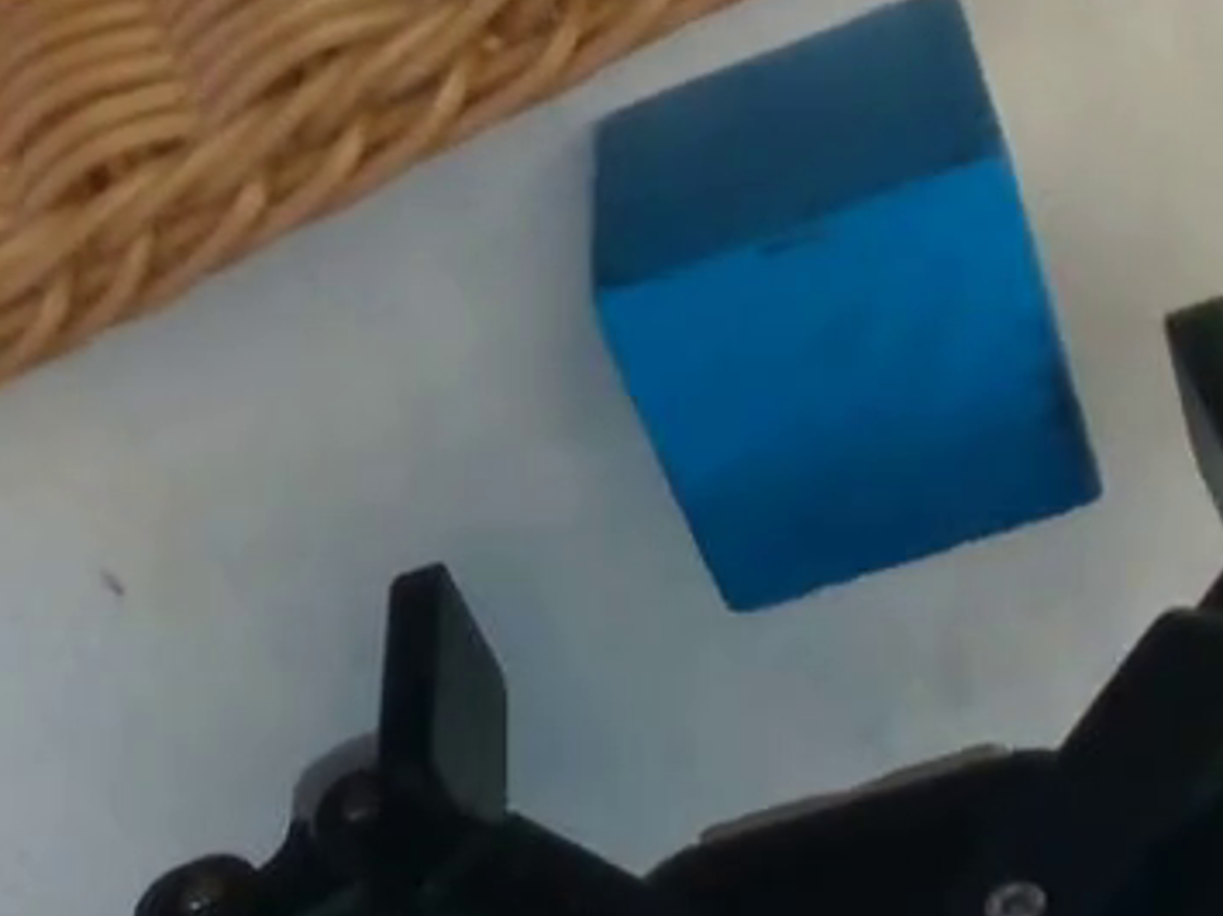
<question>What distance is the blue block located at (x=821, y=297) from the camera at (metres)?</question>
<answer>Close to 0.237 m.</answer>
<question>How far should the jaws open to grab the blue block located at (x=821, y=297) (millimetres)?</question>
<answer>47 mm</answer>
